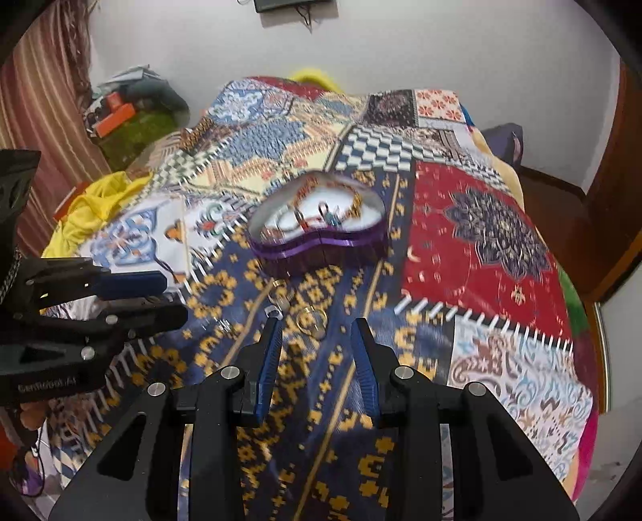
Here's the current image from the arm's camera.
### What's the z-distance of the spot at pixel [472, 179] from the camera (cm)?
22.2 cm

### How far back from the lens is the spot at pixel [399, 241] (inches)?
7.1 in

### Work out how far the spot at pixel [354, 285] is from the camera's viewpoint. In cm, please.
15.7 cm

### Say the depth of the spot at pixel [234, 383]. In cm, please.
7.2 cm

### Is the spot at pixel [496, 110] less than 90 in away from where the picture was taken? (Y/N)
Y

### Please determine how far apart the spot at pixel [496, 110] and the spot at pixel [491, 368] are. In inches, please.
61.1 in

